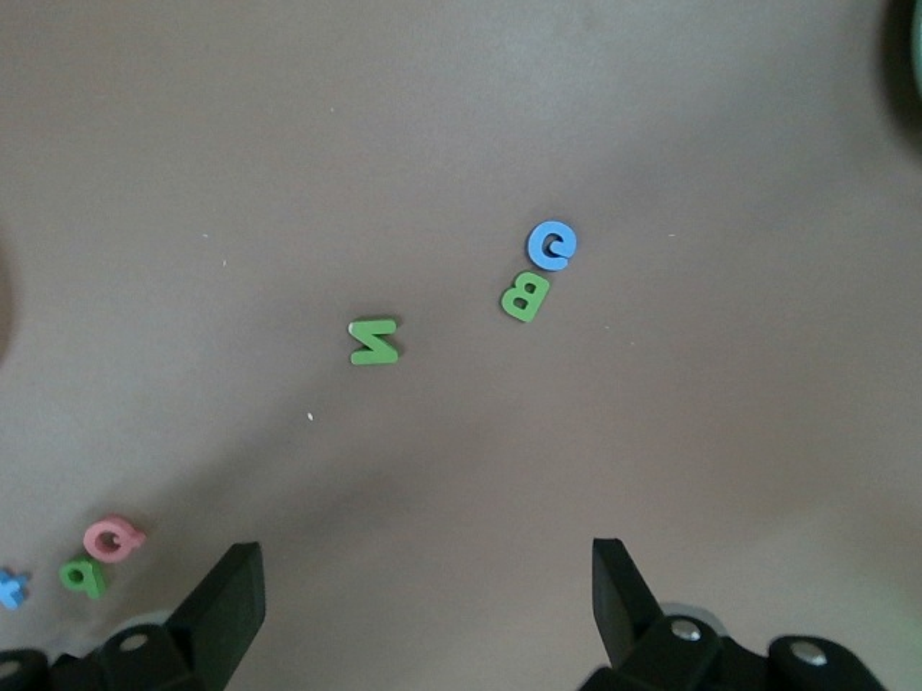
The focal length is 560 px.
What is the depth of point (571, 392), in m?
0.398
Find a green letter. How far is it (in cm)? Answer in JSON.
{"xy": [523, 298], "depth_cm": 37.1}
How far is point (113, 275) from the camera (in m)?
0.356
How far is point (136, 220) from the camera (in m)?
0.349
